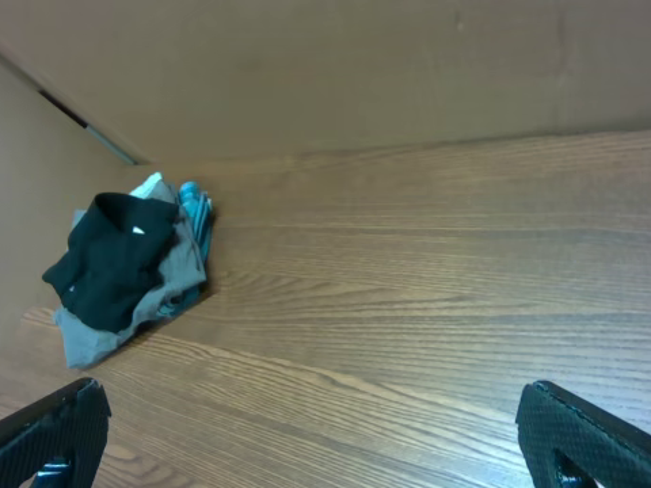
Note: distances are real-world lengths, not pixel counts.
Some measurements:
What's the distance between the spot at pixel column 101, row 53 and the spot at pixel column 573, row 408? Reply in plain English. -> The distance from the spot at pixel column 101, row 53 to the spot at pixel column 573, row 408 is 803 mm.
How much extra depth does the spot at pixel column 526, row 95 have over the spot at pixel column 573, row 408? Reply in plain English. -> The range offset of the spot at pixel column 526, row 95 beyond the spot at pixel column 573, row 408 is 483 mm.
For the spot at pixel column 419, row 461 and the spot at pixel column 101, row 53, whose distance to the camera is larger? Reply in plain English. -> Of the spot at pixel column 419, row 461 and the spot at pixel column 101, row 53, the camera is farther from the spot at pixel column 101, row 53.
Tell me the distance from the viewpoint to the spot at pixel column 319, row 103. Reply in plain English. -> The estimated depth of the spot at pixel column 319, row 103 from the camera is 664 mm.
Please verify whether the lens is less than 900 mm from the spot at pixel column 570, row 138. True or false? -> true
